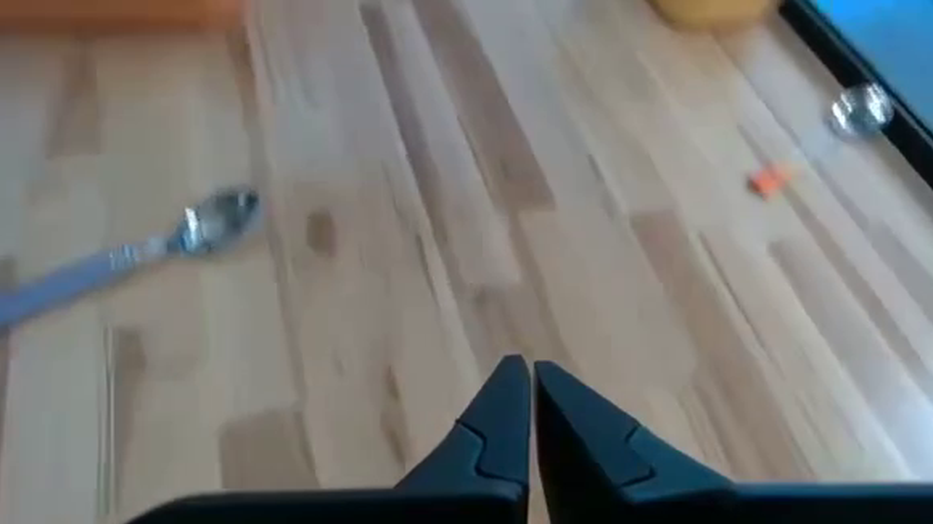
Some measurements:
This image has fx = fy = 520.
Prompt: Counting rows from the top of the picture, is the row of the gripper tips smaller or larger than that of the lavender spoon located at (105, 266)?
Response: larger

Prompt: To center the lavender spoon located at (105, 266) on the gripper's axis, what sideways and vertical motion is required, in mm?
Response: left: 222 mm / down: 31 mm

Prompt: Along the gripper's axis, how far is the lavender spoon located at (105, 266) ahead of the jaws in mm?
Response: 171 mm

